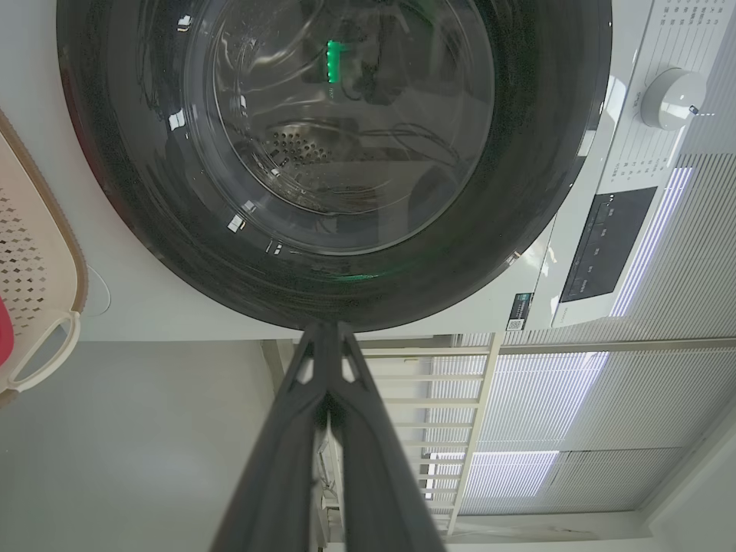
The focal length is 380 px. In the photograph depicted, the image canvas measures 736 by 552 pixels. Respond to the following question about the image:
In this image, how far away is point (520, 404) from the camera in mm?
2222

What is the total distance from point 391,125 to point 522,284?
0.865 feet

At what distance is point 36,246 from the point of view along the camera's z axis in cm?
41.5

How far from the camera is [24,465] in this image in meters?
0.464

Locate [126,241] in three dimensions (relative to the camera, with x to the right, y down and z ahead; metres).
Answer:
(-0.303, -0.044, 0.448)

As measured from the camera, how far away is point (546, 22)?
31.6cm

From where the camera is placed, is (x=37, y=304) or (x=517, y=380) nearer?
(x=37, y=304)

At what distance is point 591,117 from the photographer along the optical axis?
0.347m

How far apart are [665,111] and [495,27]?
203mm

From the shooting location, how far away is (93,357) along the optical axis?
0.625 m

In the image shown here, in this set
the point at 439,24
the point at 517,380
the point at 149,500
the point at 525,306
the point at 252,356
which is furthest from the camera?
the point at 517,380

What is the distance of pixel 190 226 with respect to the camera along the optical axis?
40.2 cm

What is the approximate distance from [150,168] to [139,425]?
626mm

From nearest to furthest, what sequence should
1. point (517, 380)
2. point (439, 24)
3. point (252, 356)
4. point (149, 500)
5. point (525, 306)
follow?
point (439, 24) → point (525, 306) → point (149, 500) → point (252, 356) → point (517, 380)

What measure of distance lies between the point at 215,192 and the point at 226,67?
129 mm

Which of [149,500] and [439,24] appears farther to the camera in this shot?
[149,500]

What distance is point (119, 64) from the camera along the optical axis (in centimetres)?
31.6

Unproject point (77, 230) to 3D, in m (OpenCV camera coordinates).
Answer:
(-0.361, -0.058, 0.437)

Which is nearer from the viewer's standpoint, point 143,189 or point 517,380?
point 143,189

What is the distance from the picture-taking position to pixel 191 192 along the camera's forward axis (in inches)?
15.48

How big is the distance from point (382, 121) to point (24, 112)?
37.8cm

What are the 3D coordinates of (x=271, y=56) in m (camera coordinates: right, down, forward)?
(-0.099, -0.226, 0.385)

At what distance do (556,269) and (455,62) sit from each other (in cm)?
28.1
